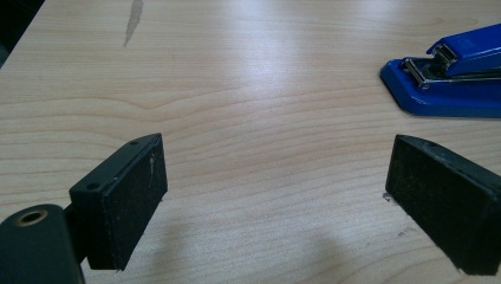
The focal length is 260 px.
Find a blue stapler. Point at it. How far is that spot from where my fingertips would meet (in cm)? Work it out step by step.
Where the fingertips would meet: at (272, 159), depth ≈ 11.4 cm
Blue stapler: at (446, 85), depth ≈ 16.6 cm
Ahead = object depth - fingertip depth = 16.6 - 11.4 = 5.2 cm
Right of the fingertips ≈ 11.8 cm
Down from the fingertips ≈ -4.4 cm
Distance = √(ahead² + right² + down²) = √(5.2² + 11.8² + (-4.4)²) = 13.6 cm
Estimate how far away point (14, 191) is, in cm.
11.3
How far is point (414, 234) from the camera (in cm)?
11.9
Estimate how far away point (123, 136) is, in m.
0.14
